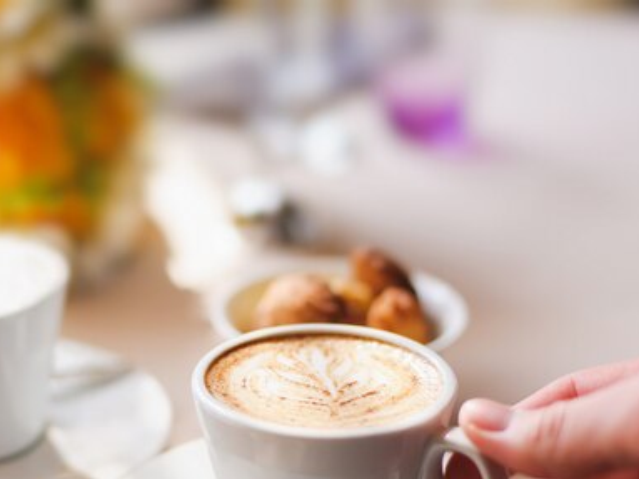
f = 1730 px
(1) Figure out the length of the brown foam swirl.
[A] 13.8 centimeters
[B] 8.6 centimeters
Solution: B
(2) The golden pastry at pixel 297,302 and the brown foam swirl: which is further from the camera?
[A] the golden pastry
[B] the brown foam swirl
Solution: A
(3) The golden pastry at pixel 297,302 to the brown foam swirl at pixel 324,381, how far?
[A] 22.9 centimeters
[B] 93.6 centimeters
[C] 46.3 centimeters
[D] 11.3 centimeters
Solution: D
